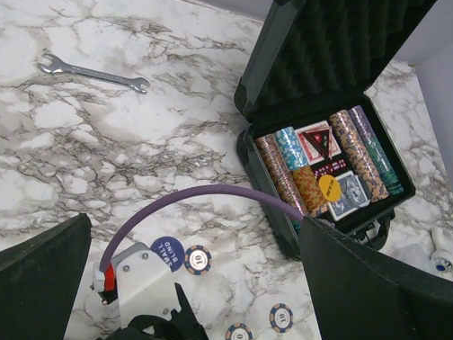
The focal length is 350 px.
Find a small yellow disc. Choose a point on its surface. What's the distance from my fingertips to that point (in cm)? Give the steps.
Where the fingertips would meet: at (194, 226), depth: about 14.9 cm
Small yellow disc: at (329, 185), depth: about 59.1 cm
Ahead = object depth - fingertip depth = 59.1 - 14.9 = 44.2 cm
Right of the fingertips: about 20.9 cm
Down from the fingertips: about -1.2 cm
Straight-line distance = sqrt(ahead^2 + right^2 + down^2) = sqrt(44.2^2 + 20.9^2 + (-1.2)^2) = 48.9 cm
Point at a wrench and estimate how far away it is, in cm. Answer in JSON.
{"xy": [57, 67], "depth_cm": 47.6}
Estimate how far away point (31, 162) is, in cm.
42.4
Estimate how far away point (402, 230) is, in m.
0.685
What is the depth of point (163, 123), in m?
0.522
